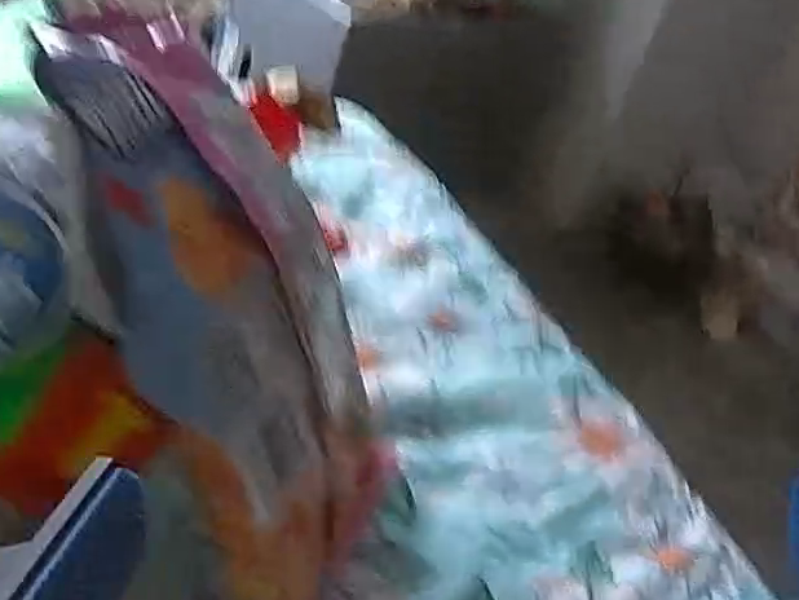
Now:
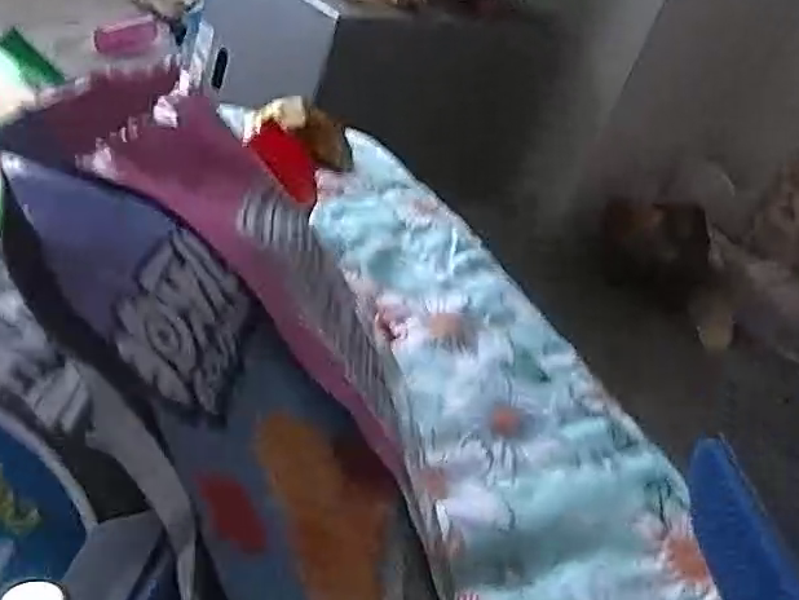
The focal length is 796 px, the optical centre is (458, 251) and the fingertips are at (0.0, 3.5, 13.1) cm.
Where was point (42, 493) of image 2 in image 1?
[45, 225]
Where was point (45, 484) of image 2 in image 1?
[44, 230]
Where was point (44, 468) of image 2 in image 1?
[44, 223]
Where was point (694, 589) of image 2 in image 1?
[592, 461]
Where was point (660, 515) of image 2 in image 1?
[573, 403]
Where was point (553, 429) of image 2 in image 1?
[486, 331]
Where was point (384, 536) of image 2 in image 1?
[246, 268]
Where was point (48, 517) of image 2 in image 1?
[46, 239]
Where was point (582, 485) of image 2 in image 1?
[505, 375]
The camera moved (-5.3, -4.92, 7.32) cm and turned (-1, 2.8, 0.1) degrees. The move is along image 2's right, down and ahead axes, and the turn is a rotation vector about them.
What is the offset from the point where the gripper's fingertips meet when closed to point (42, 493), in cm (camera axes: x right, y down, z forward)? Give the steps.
Match in image 1: (45, 225)
Lens distortion: too large to triangulate
Depth: about 11.3 cm
Right of the camera: about -6.8 cm
Down from the camera: about 3.9 cm
Offset = (right, down, depth) - fingertips = (-6.8, 3.9, 11.3) - (0.0, 3.5, 13.1) = (-6.8, 0.4, -1.8) cm
If I closed now, would that point be between the fingertips? no
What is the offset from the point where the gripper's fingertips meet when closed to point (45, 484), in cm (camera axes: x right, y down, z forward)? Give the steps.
Match in image 1: (44, 230)
Lens distortion: too large to triangulate
Depth: about 11.4 cm
Right of the camera: about -6.8 cm
Down from the camera: about 3.8 cm
Offset = (right, down, depth) - fingertips = (-6.8, 3.8, 11.4) - (0.0, 3.5, 13.1) = (-6.8, 0.3, -1.7) cm
If I closed now, would that point be between the fingertips? no
